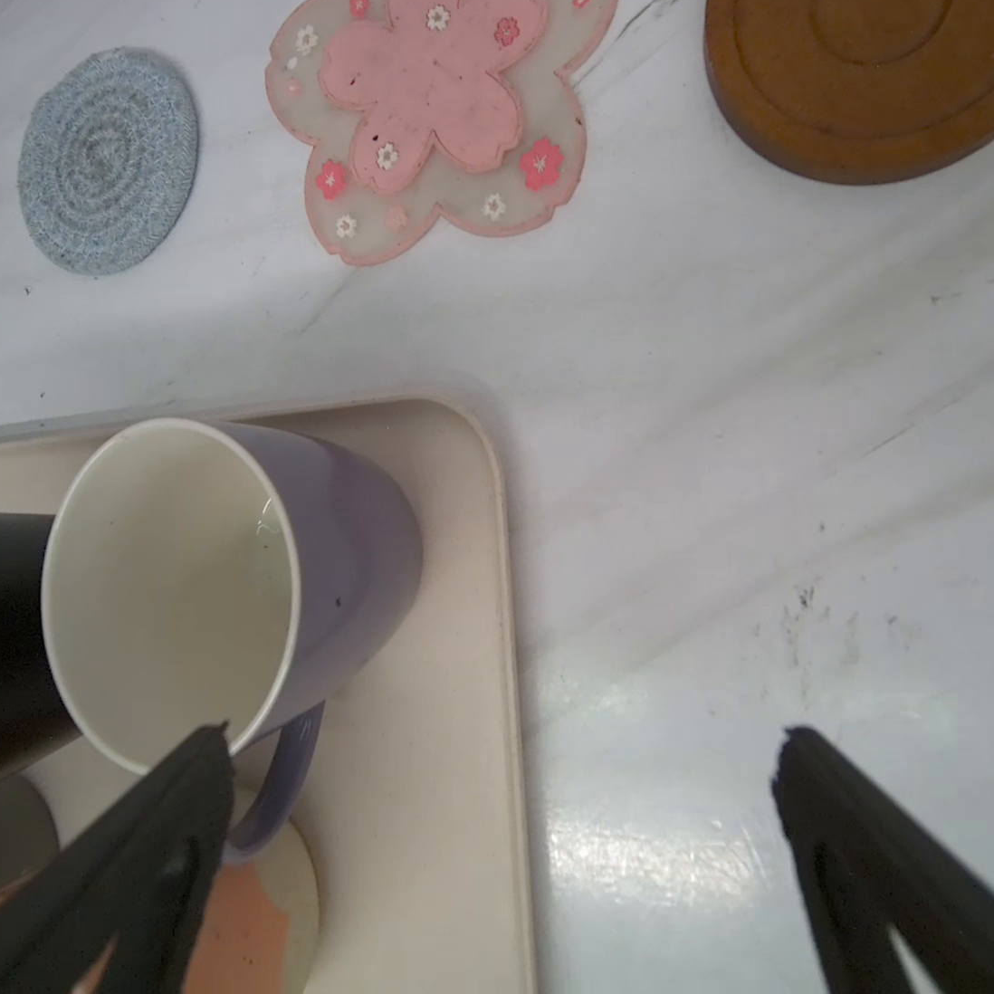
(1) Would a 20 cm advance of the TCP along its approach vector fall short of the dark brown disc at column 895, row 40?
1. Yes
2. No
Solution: 2. No
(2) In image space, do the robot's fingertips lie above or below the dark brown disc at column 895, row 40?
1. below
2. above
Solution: 1. below
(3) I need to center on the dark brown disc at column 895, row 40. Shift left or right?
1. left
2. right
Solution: 2. right
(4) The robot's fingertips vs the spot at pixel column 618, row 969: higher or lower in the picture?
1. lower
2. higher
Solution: 2. higher
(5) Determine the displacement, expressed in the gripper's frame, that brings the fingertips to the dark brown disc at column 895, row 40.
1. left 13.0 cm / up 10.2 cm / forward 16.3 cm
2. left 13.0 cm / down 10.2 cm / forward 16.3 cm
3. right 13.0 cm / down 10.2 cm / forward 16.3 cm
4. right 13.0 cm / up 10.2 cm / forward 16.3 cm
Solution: 4. right 13.0 cm / up 10.2 cm / forward 16.3 cm
